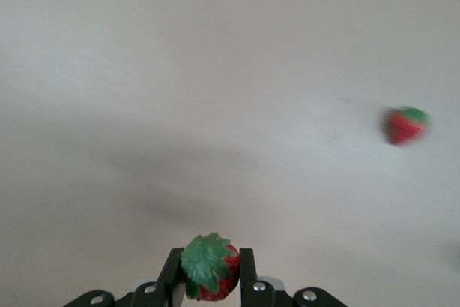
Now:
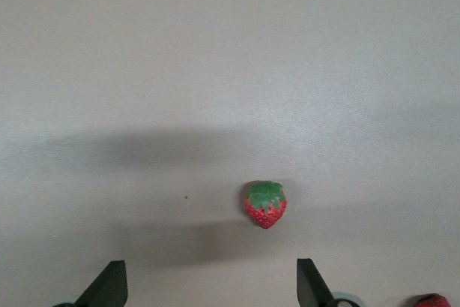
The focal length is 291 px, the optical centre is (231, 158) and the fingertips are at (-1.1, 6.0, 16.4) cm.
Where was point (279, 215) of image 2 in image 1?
[417, 130]
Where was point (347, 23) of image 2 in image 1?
out of view
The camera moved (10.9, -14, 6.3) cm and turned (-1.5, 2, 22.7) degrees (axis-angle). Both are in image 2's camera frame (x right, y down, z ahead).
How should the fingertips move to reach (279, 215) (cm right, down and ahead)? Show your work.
Match in image 1: (417, 130)
Lens distortion: small
Corrected for the turn = (417, 130) rotated by (1.5, -2, -22.7) degrees = (378, 56)
Disparity in y = 56 - 215 = -159 px
Pixels from centre = 56 - 158 = -102 px
Depth = (focal length × move down - pixels from centre × move ahead) / disparity = (291 × (-14) - (-102) × 6.3) / (-159) = (-4074 - (-642.6)) / (-159) = -3431.4 / (-159) = 21.6 cm
Right of the camera = (x - centre x) × depth / focal length = (279 - 231) × 21.6 / 291 = 3.6 cm
Down from the camera = (y - centre y) × depth / focal length = (215 - 158) × 21.6 / 291 = 4.2 cm
From the fingertips = (right, down, depth) - fingertips = (3.6, 4.2, 21.6) - (-1.1, 6.0, 16.4) = (4.7, -1.8, 5.2) cm
Is that point where the fingertips would close? no
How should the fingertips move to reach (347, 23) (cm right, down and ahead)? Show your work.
Match in image 1: out of view, so can't triangulate
Estimated depth ≈ 22.5 cm
Right of the camera = (x - centre x) × depth / focal length = (347 - 231) × 22.5 / 291 = 9.0 cm
Down from the camera = (y - centre y) × depth / focal length = (23 - 158) × 22.5 / 291 = -10.4 cm
From the fingertips = (right, down, depth) - fingertips = (9.0, -10.4, 22.5) - (-1.1, 6.0, 16.4) = (10.1, -16.4, 6.1) cm
Is that point where the fingertips would close? no
